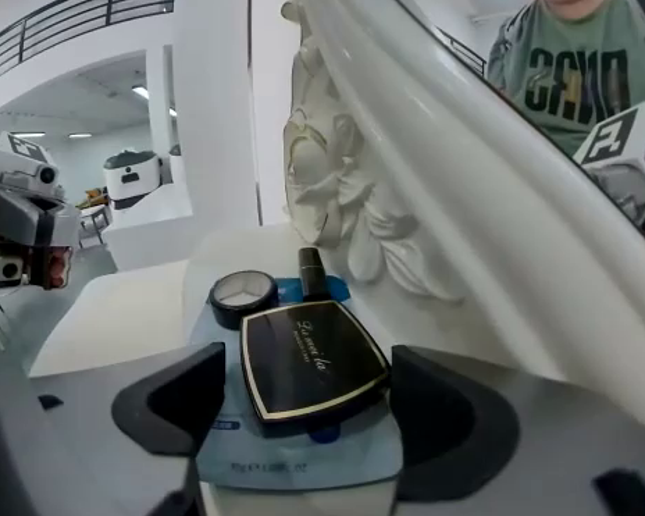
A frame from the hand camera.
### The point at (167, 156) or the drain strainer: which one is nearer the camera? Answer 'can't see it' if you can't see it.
can't see it

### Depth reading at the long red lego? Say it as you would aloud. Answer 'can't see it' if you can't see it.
can't see it

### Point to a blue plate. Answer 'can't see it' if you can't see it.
can't see it

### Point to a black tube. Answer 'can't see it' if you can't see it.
(313, 267)

